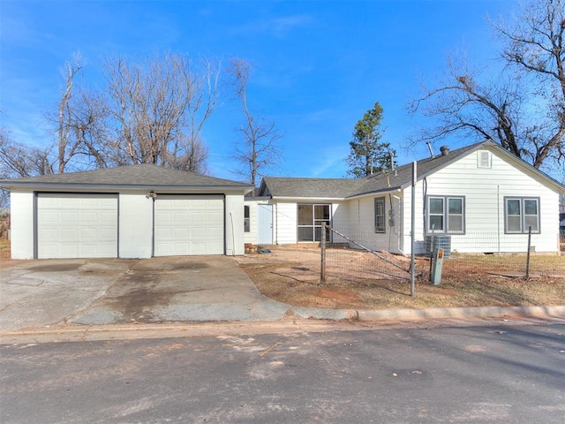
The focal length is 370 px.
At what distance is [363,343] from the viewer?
5176 millimetres

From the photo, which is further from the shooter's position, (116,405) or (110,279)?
(110,279)

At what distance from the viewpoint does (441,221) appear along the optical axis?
51.1 ft

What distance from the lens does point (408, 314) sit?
6.69 metres

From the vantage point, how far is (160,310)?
6.59m

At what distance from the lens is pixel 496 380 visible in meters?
3.94

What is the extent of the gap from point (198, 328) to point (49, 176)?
10641 mm

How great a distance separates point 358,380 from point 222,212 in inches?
439

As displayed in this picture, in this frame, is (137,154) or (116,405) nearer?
(116,405)

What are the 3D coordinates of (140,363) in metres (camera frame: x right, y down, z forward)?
(-1.65, 1.77, 4.35)

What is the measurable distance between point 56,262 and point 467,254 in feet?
50.1

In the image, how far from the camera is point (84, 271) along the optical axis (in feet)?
33.3

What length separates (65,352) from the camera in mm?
4715

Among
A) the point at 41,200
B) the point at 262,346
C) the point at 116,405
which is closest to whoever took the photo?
the point at 116,405

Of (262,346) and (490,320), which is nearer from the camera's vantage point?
(262,346)

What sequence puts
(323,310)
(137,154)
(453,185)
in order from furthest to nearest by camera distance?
1. (137,154)
2. (453,185)
3. (323,310)

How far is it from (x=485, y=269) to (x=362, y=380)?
29.0ft

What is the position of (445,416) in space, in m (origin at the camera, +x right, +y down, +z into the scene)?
(1.38, 1.73, 3.15)

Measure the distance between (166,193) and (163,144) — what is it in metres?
16.6

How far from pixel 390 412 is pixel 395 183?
46.5ft

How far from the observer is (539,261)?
13359 millimetres

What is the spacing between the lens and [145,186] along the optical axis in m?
13.4

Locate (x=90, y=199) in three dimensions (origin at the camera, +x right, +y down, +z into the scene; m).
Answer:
(-6.88, -0.46, 13.34)
